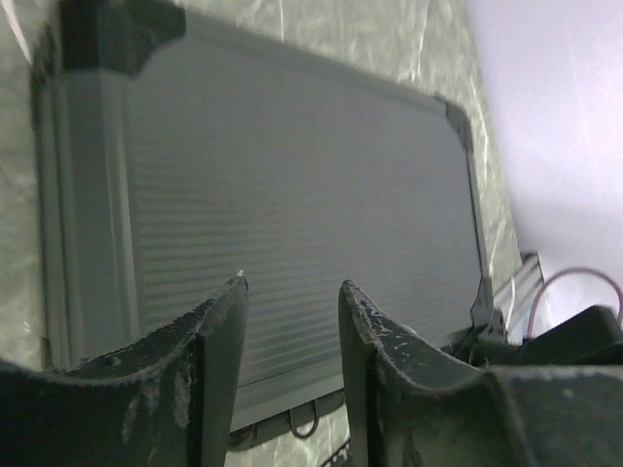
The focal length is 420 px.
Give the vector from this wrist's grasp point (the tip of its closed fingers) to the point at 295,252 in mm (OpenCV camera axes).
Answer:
(-2, -8, 84)

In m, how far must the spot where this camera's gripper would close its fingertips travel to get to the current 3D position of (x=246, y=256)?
0.07

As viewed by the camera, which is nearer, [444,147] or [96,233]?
[96,233]

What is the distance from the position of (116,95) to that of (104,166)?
0.101 feet

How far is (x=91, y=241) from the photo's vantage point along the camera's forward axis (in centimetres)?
16.9

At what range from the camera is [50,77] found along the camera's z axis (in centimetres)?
18.6

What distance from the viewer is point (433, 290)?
32.1cm

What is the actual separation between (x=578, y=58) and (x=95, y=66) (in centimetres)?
66.0

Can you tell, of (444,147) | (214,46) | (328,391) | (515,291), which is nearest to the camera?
(214,46)

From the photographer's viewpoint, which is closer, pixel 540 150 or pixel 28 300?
pixel 28 300

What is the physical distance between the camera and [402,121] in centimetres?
31.4

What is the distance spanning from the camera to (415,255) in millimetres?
310

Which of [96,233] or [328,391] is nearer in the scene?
[96,233]

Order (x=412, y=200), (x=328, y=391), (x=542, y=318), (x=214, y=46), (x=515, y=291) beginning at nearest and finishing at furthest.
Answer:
(x=214, y=46)
(x=328, y=391)
(x=412, y=200)
(x=515, y=291)
(x=542, y=318)

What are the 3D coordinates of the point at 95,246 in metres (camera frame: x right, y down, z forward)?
(-0.087, 0.005, 0.168)

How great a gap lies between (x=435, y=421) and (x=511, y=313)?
66.6cm

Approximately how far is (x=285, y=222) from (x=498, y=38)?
2.005 feet

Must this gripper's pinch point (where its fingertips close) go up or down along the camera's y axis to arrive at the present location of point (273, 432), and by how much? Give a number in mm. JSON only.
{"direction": "down", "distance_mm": 128}

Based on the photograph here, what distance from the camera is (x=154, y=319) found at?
177 mm

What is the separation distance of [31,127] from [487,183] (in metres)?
0.57

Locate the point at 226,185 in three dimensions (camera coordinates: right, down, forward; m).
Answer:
(-0.042, -0.024, 0.207)

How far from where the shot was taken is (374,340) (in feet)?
0.29

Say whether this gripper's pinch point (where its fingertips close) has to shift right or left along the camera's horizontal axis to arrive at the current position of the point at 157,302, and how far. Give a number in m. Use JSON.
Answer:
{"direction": "left", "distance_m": 0.059}

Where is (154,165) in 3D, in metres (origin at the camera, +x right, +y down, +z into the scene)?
(-0.069, -0.030, 0.183)

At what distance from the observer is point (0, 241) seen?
0.22 m

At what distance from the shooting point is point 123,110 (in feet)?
0.57

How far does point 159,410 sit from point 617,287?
780 mm
